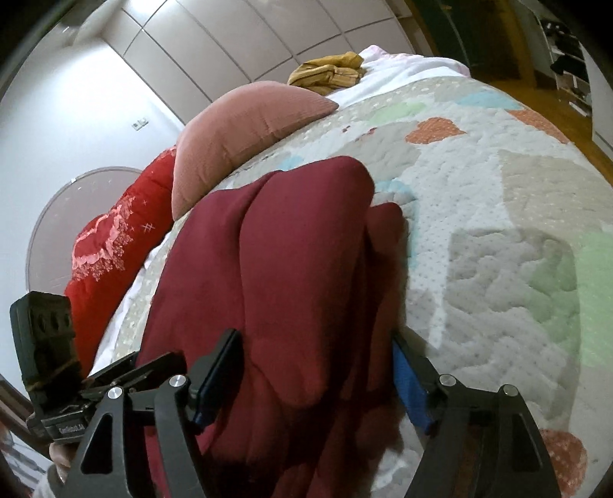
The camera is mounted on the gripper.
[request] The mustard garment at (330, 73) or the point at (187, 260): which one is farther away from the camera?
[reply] mustard garment at (330, 73)
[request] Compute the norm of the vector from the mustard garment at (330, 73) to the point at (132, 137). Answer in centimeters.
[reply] 179.2
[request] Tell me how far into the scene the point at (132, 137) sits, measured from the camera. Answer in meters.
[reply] 1.311
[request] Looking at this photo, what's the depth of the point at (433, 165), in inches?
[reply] 6.3
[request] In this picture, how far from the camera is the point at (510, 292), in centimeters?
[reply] 8.5
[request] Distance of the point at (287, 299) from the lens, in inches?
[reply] 3.9
